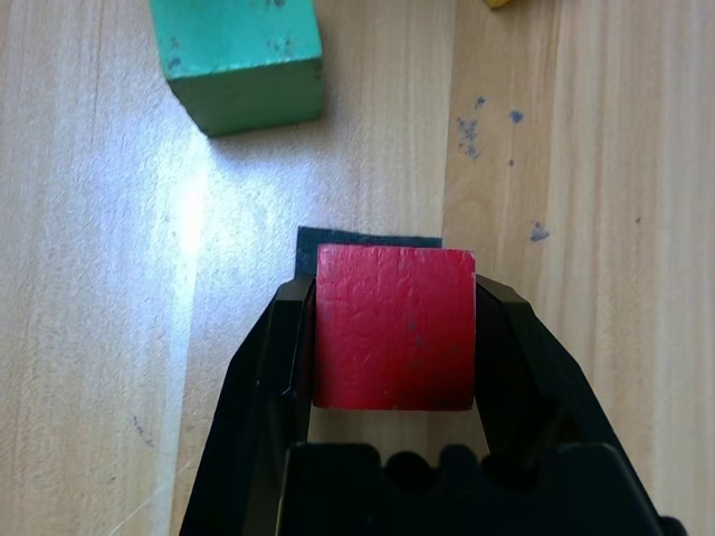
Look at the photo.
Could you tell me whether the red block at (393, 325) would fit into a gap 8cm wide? Yes.
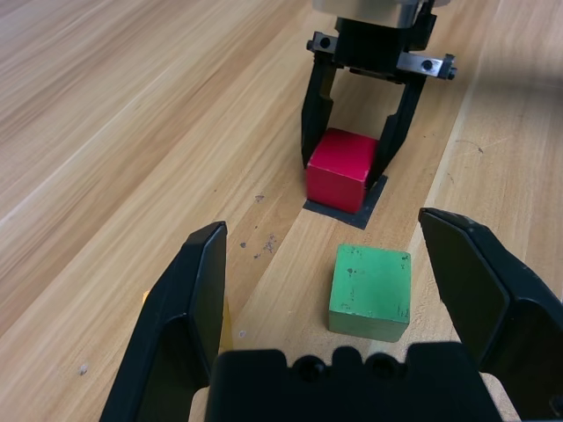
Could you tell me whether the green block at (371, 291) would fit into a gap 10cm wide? Yes.
